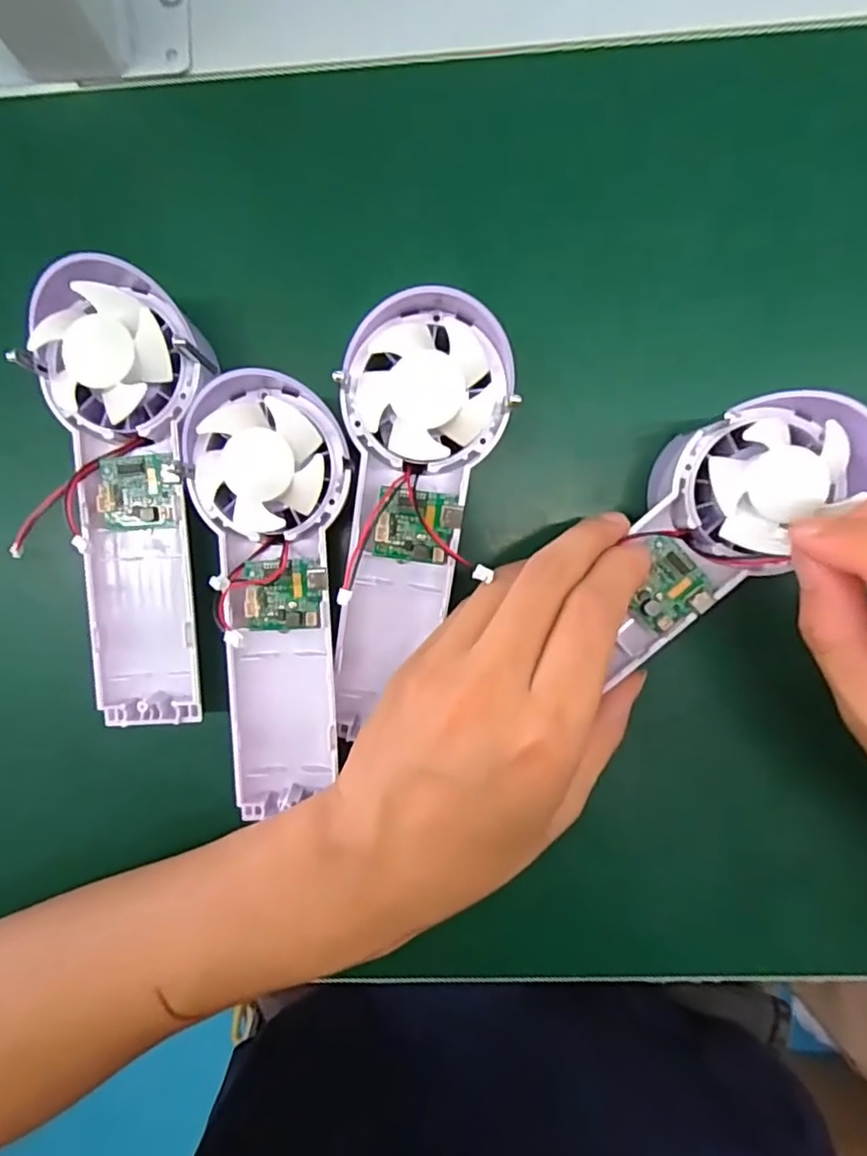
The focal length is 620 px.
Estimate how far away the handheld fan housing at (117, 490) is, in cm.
24.2
